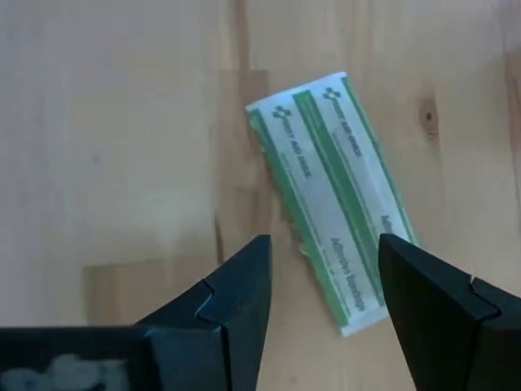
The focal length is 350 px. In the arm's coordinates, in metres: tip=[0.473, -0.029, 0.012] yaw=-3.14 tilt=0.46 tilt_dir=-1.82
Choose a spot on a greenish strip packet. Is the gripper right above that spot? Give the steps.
Greenish strip packet: pixel (328, 196)
Where the gripper would land: (322, 249)
Error right in the image ≈ 0.002 m
Error up in the image ≈ 0.019 m
Image right, in the arm's axes = (cos(yaw), sin(yaw)) = (cos(-3.14), sin(-3.14)) = (-1.000, -0.002)
Image up, in the arm's axes = (-sin(yaw), cos(yaw)) = (0.002, -1.000)
Move = error right * image right + error up * image up = 0.002 * (-1.000, -0.002) + 0.019 * (0.002, -1.000) = (-0.002, -0.019) m
New position = tip + move = (0.473, -0.029) + (-0.002, -0.019) = (0.471, -0.048) m
Length of the move = sqrt((-0.002)^2 + (-0.019)^2) = 0.019 m
Lined up (within 0.02 m)? 0.019 < 0.02, so yes
